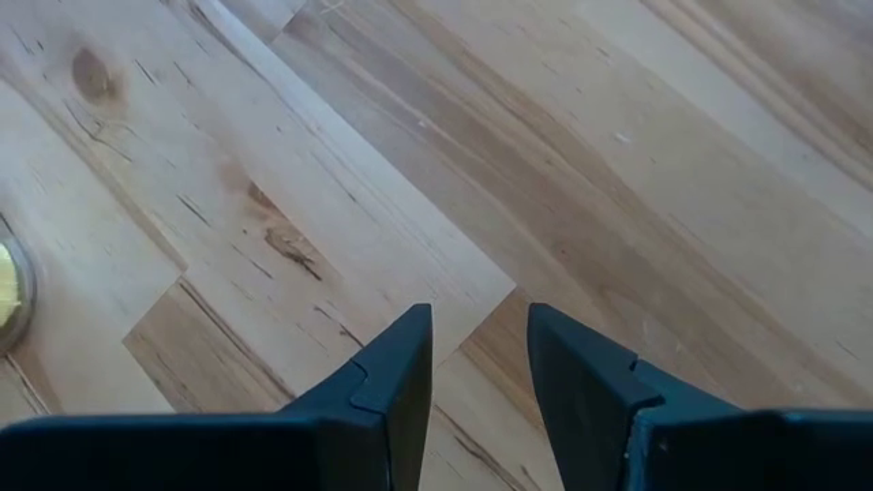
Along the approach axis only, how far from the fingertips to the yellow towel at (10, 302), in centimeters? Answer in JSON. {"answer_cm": 8.0}
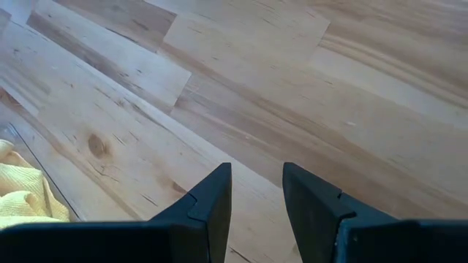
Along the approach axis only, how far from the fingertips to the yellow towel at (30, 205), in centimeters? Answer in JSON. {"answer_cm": 7.5}
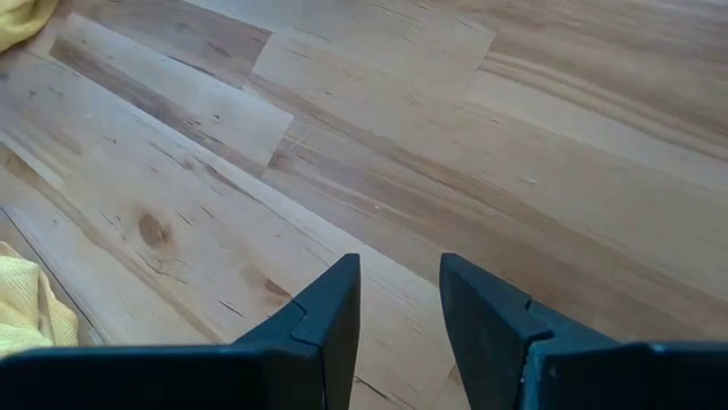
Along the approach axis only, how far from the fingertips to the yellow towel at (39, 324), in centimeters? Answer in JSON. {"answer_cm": 10.2}
